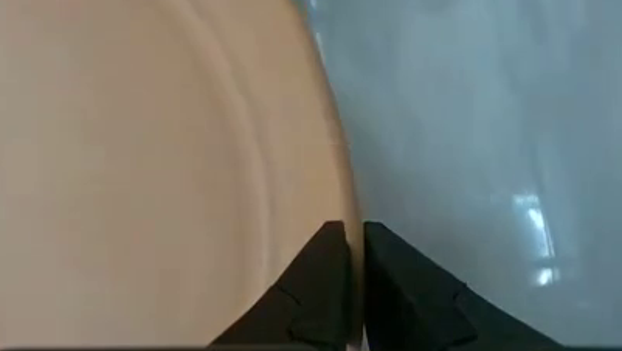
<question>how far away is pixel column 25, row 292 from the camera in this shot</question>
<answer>approx. 15.6 cm</answer>
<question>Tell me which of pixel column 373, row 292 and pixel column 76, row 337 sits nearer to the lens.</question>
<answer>pixel column 373, row 292</answer>
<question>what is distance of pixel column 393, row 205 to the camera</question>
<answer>approx. 19.1 cm</answer>
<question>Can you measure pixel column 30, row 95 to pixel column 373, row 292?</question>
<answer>approx. 12.0 cm</answer>
